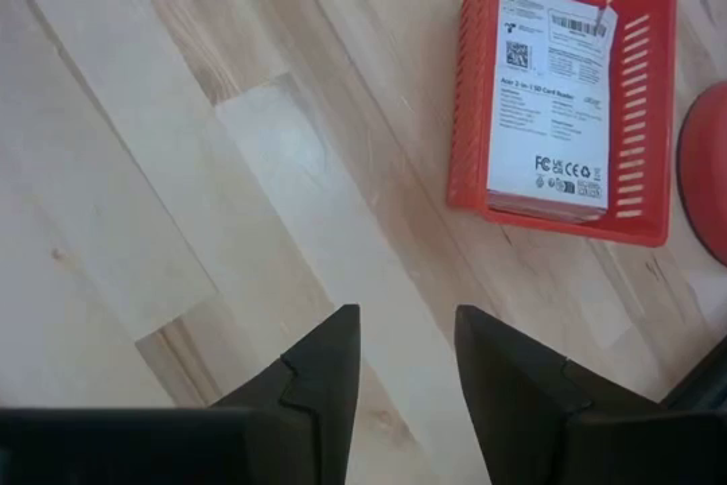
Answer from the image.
Exercise: find the lateral displacement from the fingertips to the red bin near (657, 121). -> Right by 144 millimeters
I need the distance from the fingertips to the white card packet near (554, 109). -> 176 millimeters
In the wrist-mounted camera's picture, how far above or below the tool's aim does the red bin near (657, 121) appear? -> Up by 36 millimeters
